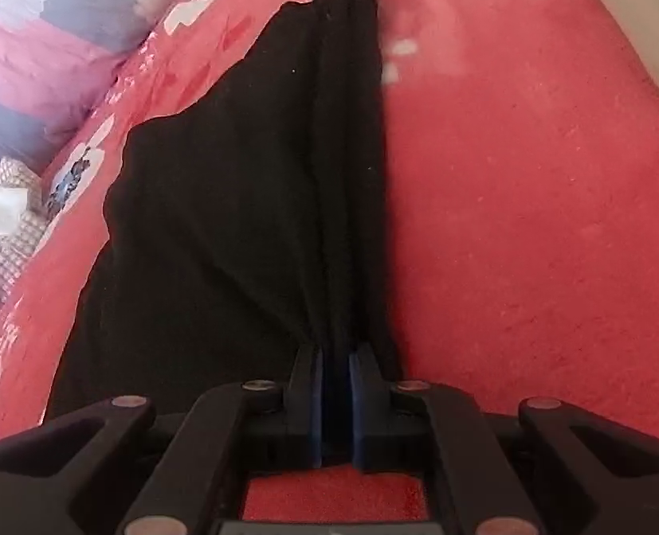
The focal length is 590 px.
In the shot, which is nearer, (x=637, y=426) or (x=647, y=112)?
(x=637, y=426)

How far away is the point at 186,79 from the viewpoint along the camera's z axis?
59.2 cm

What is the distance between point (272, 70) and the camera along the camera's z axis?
0.899ft

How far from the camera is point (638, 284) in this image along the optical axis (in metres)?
0.116

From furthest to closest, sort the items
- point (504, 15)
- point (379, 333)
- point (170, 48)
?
point (170, 48)
point (504, 15)
point (379, 333)

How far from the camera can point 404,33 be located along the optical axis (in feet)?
0.867

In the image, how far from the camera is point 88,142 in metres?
0.815

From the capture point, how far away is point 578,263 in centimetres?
13.2

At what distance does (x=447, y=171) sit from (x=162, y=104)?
0.498 m

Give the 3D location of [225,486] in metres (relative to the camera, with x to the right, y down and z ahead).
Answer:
(-0.013, 0.028, 0.071)

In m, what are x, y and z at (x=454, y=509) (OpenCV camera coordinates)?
(0.014, 0.028, 0.063)

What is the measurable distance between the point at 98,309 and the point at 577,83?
0.763ft

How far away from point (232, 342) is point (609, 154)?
125mm

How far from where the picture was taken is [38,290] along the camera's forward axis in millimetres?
557

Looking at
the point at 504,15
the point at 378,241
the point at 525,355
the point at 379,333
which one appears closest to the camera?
the point at 525,355

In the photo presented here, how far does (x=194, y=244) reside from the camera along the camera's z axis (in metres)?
0.232

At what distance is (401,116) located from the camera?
22.6cm

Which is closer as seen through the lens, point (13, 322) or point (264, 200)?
point (264, 200)

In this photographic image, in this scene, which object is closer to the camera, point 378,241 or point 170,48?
point 378,241

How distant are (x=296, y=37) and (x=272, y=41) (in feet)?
0.039

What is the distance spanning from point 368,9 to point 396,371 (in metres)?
0.205

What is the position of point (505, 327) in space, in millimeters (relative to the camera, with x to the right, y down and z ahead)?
(42, 15, 139)

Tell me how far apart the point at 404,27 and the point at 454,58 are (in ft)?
0.203
